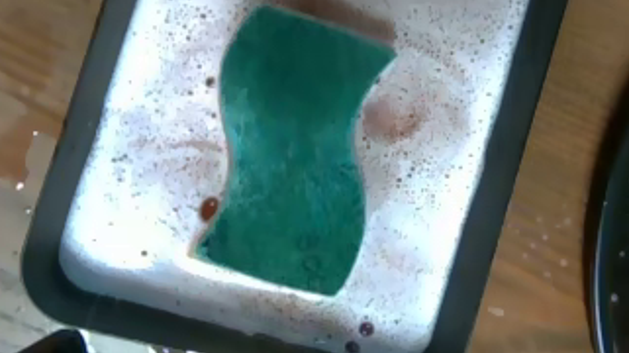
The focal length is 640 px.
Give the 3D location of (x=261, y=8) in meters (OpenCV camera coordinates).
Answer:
(-0.022, -0.071, 0.269)

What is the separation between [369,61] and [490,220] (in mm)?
94

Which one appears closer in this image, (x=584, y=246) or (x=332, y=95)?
(x=332, y=95)

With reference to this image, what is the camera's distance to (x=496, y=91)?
0.302m

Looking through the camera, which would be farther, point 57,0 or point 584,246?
point 584,246

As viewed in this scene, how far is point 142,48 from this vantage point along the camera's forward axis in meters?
0.284

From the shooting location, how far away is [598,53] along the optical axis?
12.45 inches

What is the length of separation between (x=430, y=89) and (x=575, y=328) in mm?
148

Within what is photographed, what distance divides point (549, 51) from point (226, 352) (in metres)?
0.199

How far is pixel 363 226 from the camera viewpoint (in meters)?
0.283

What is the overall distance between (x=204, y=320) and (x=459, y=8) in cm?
18.7

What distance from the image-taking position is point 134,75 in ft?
0.934

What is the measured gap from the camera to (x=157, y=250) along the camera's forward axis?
11.45 inches

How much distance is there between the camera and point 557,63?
1.031 ft

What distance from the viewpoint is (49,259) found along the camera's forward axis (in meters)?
0.277

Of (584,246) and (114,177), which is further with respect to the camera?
(584,246)

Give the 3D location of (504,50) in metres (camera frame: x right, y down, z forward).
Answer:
(0.093, -0.062, 0.301)

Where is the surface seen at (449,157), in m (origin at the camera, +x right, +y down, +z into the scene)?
(0.065, -0.009, 0.302)

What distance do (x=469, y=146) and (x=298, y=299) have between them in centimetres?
10.8

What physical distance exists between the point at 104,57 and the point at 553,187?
0.223 metres

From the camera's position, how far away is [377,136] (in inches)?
11.75
